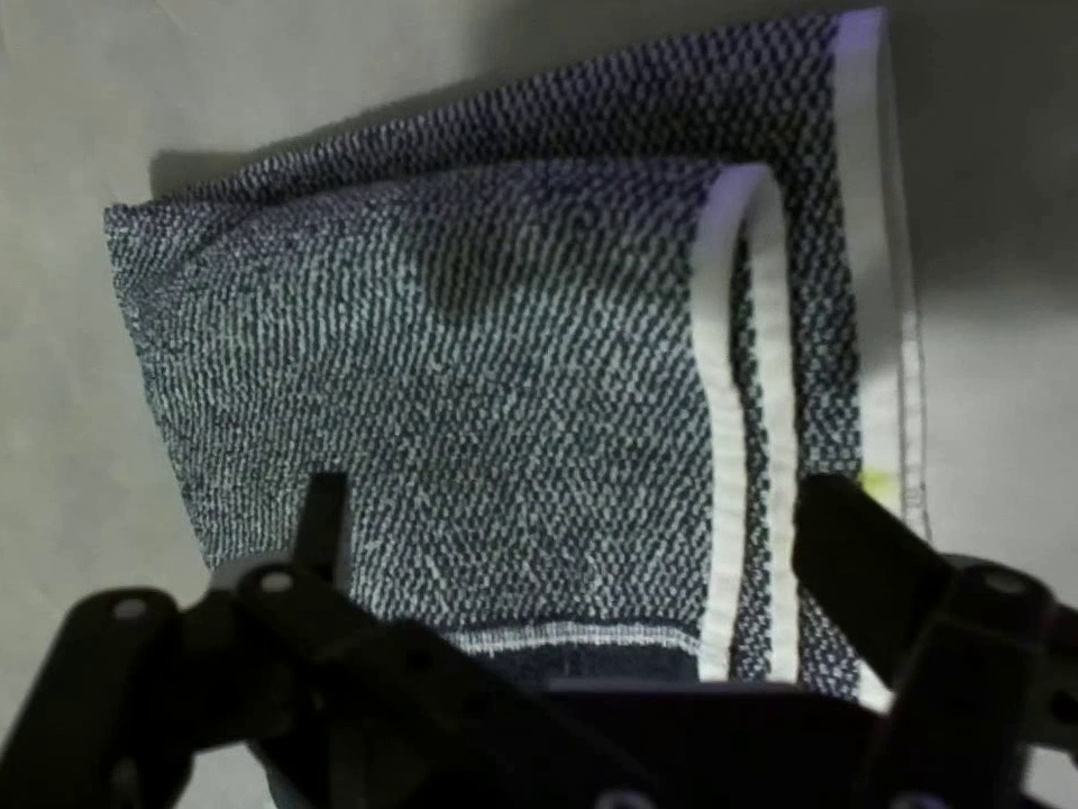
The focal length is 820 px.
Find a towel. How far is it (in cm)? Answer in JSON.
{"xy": [531, 305], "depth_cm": 18.4}
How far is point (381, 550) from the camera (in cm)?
23.8
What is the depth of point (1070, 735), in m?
0.12
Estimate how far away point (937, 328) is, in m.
0.20
